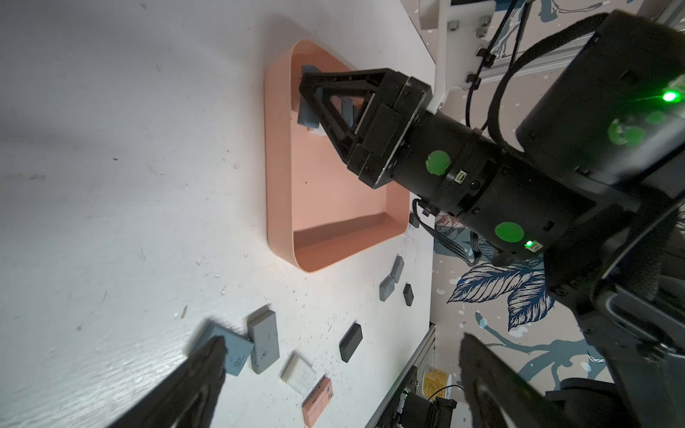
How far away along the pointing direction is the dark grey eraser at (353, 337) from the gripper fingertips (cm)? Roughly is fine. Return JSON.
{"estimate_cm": 17}
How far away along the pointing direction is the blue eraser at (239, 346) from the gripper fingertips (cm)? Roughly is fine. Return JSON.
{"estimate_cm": 6}
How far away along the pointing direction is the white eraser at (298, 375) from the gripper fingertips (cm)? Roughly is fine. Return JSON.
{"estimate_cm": 9}
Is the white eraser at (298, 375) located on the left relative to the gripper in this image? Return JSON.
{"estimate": true}
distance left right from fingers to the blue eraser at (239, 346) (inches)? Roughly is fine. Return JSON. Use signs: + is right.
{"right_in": -3}
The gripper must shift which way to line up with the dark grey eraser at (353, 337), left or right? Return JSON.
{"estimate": "right"}
